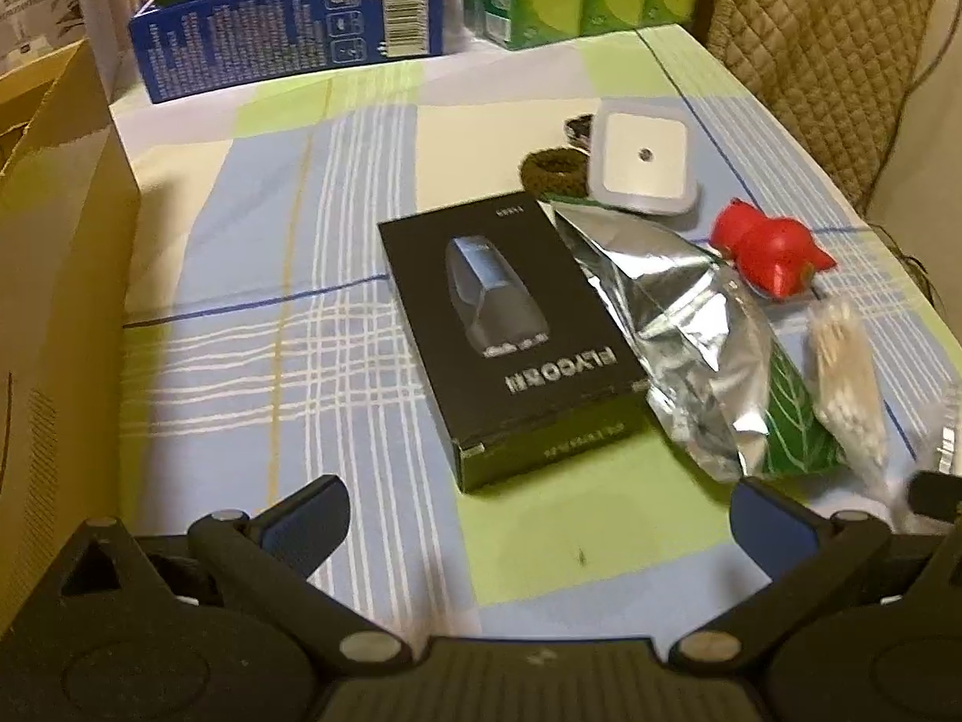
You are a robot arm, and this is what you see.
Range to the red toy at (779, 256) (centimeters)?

28.3 cm

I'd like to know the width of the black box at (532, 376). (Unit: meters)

0.078 m

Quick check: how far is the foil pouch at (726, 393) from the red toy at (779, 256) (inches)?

4.0 in

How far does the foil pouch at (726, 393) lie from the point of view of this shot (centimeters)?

22.4 cm

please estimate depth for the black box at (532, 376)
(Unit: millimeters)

214 mm

